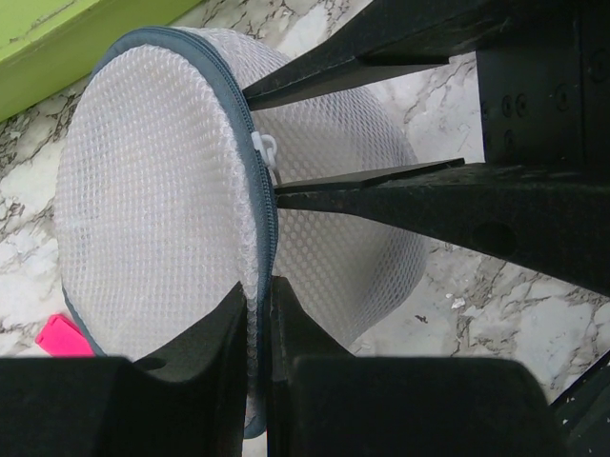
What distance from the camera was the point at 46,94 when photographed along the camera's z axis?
293 mm

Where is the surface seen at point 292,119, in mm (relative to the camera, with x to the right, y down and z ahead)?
(-5, -41, 157)

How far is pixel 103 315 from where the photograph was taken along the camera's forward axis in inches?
7.48

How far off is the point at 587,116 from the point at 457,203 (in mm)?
33

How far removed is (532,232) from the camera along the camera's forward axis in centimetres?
8.1

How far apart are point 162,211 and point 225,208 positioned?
44 millimetres

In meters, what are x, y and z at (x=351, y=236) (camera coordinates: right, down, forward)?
(0.019, 0.003, 0.170)

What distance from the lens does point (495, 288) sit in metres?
0.276

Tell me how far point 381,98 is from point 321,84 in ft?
0.625

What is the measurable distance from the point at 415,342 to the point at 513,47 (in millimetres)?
205

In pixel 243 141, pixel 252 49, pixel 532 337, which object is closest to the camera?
pixel 243 141

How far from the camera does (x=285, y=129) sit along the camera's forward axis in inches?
6.04

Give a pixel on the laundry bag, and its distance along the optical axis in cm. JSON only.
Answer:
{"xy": [159, 209], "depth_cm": 16.0}

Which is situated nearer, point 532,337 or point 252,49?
point 252,49

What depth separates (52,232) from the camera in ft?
0.967

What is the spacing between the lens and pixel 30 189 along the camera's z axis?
0.981 ft

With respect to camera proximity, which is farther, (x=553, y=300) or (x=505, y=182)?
(x=553, y=300)

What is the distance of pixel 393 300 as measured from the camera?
210 mm
